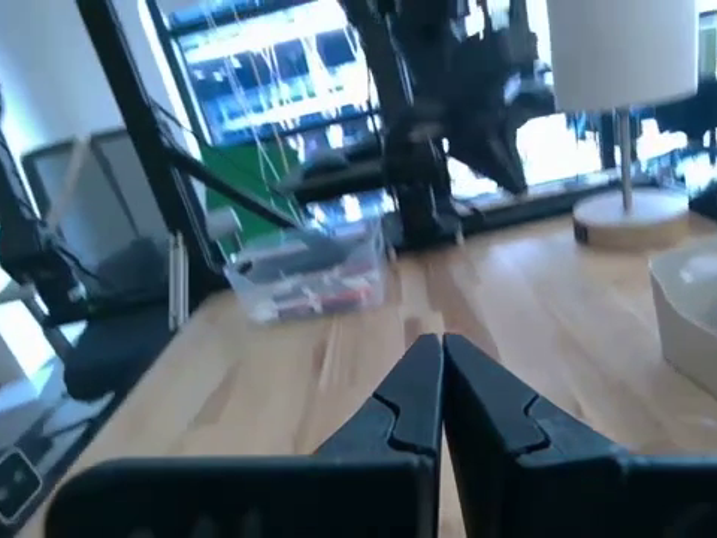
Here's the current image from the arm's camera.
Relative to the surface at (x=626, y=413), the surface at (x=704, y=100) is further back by 2.021 m.
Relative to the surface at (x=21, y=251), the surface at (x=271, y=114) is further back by 2.991 m.
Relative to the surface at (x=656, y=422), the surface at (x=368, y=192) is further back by 0.830 m.
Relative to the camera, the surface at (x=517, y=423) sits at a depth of 0.064 m.
